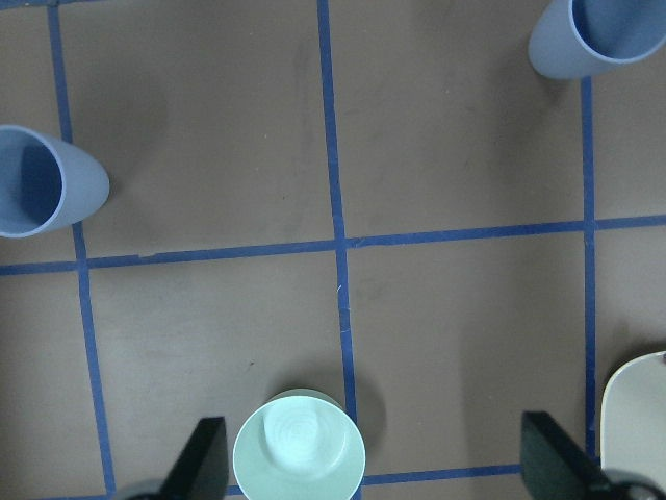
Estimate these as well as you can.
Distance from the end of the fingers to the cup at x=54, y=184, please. ~40.9 centimeters
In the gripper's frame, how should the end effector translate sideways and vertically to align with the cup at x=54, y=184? 27.3 centimeters left, 8.9 centimeters up
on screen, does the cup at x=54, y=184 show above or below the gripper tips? above
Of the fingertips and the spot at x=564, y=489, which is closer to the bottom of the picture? the spot at x=564, y=489
